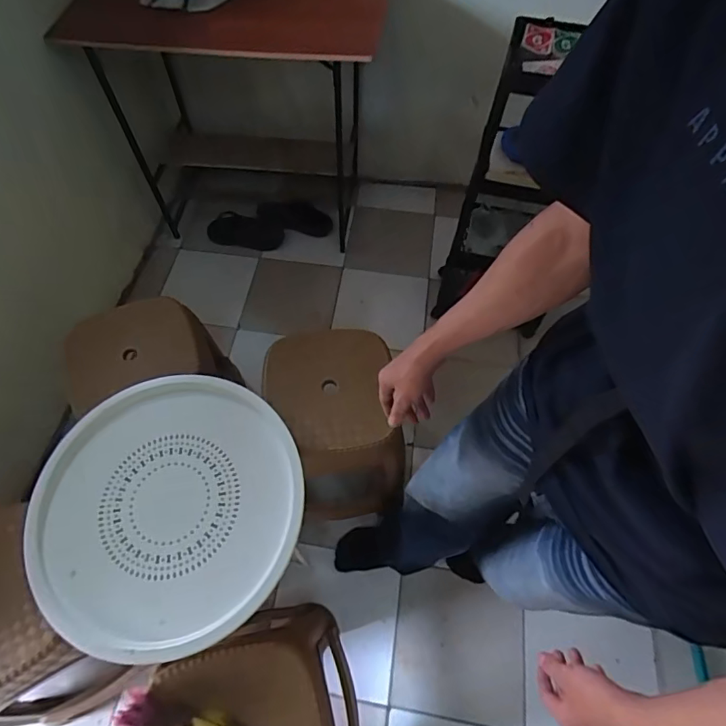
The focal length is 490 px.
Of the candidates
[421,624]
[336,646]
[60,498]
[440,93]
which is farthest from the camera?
[440,93]

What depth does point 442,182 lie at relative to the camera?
1.78m

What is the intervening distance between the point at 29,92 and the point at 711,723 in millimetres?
1507

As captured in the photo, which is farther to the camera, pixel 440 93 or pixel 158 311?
pixel 440 93

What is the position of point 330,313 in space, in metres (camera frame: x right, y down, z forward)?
(-0.107, -0.161, 1.565)

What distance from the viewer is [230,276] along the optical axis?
1605mm

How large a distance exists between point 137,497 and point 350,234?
1098mm

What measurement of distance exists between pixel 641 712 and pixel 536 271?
418mm

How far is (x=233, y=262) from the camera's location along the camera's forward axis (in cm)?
159.6

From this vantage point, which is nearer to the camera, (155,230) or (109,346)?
(109,346)

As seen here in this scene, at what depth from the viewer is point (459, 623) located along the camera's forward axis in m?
1.20

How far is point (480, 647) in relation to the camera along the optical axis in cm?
118.4

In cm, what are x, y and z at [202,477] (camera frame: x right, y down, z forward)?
(-27.8, 19.5, 84.9)

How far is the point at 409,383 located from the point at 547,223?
274mm

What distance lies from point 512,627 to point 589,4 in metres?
1.53

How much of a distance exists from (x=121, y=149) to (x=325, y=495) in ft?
3.54

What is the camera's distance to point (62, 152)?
3.997 feet

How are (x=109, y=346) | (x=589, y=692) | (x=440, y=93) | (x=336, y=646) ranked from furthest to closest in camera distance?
(x=440, y=93)
(x=336, y=646)
(x=109, y=346)
(x=589, y=692)

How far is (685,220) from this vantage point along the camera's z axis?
0.804 feet

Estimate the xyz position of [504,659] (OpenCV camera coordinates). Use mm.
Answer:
(315, 663, 1176)

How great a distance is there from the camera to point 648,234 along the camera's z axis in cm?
28.6

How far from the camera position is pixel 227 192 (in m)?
1.55
